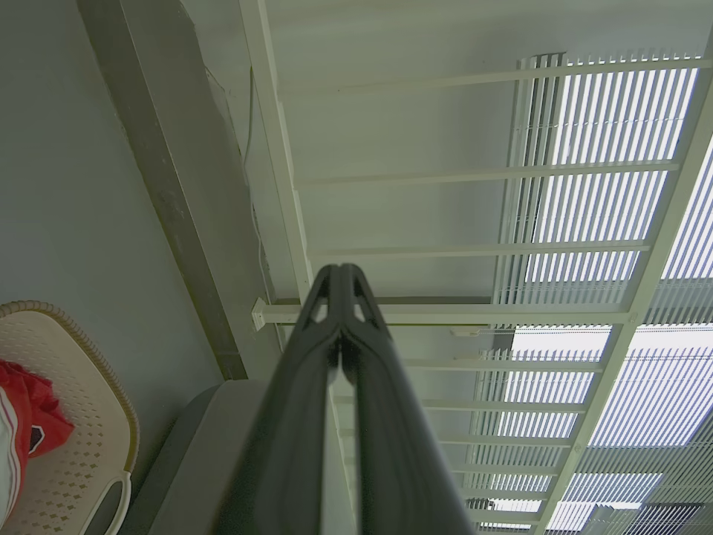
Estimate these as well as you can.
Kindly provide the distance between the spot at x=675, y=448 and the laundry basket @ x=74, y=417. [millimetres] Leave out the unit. 1876
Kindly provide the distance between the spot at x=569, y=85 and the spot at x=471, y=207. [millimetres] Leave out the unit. 333
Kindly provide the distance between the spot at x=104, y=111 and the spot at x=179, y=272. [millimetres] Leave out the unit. 350
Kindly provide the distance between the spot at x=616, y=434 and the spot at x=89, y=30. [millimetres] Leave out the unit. 1890
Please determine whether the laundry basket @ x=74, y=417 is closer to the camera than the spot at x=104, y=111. Yes.
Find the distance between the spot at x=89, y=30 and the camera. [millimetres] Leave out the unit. 524
